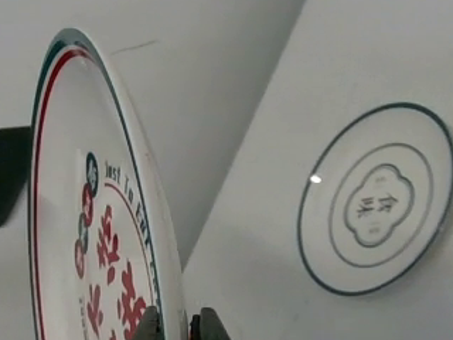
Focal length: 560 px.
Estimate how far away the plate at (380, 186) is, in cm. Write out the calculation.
Physical size ~ 18.4 cm
Opposite edges: (320, 284), (433, 113)
Apparent size = sqrt((433 - 320)**2 + (284 - 113)**2) = 205 px
Depth = focal length * physical size / apparent size = 560 * 18.4 / 205 = 50.3 cm
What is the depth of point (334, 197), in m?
0.554
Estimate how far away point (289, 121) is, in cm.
67.1
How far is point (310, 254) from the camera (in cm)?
56.1
